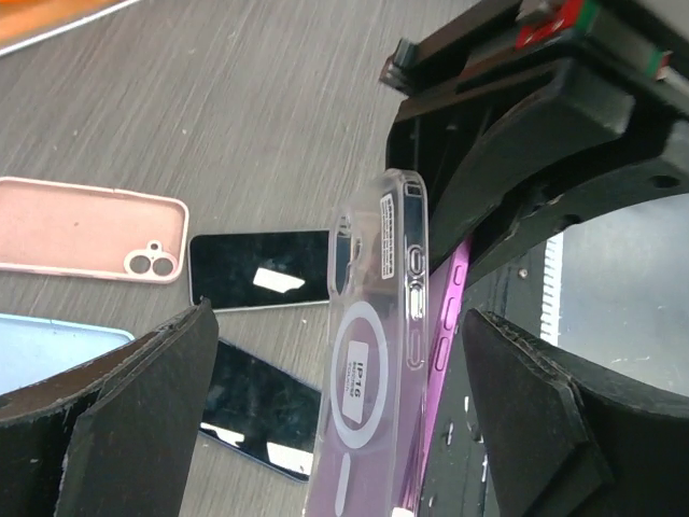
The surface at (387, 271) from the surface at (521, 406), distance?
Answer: I'd say 7.2 centimeters.
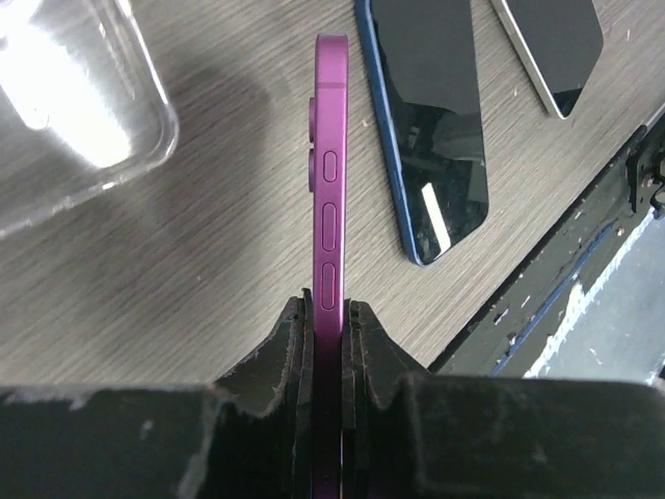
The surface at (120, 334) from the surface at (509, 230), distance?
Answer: I'd say 26.3 centimeters.
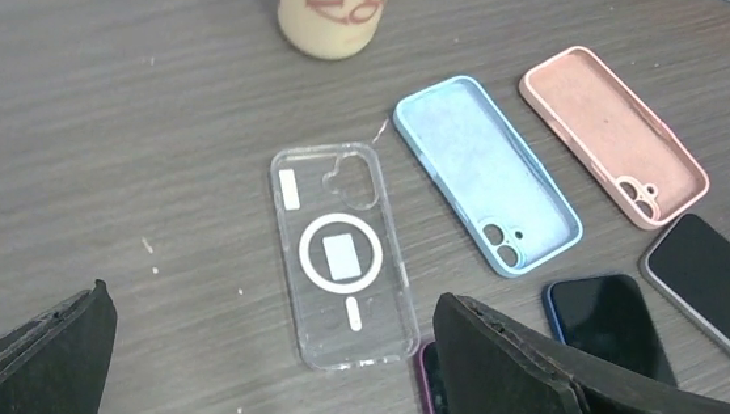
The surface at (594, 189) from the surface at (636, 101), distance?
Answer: I'd say 8.8 centimeters.
